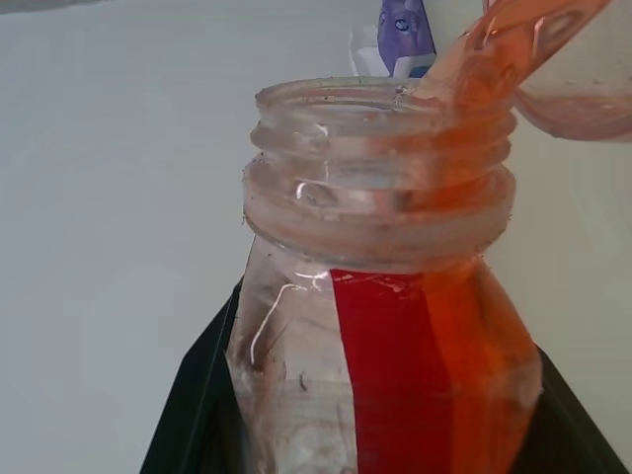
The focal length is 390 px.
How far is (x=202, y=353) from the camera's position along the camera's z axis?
0.071 m

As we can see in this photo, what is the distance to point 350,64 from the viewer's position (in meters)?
0.675

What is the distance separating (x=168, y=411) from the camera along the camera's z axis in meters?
0.063

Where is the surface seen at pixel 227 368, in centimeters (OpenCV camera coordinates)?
(-1.5, 2.2, 6.7)

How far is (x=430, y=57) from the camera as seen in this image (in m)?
0.569

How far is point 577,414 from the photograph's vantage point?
70mm

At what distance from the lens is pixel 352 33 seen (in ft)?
2.119

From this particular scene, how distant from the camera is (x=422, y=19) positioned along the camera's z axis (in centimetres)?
58.1

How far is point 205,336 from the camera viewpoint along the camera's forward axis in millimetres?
75

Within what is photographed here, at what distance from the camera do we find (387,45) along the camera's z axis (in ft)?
1.933

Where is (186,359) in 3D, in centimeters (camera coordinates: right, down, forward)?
(-2.4, 2.3, 7.2)
